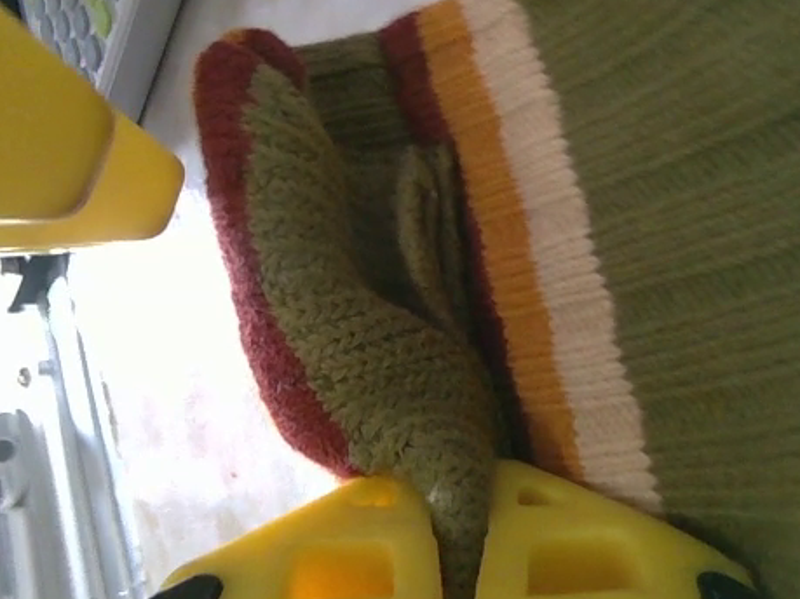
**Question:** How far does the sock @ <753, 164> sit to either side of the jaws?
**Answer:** For the sock @ <753, 164>: 3.1 centimeters right.

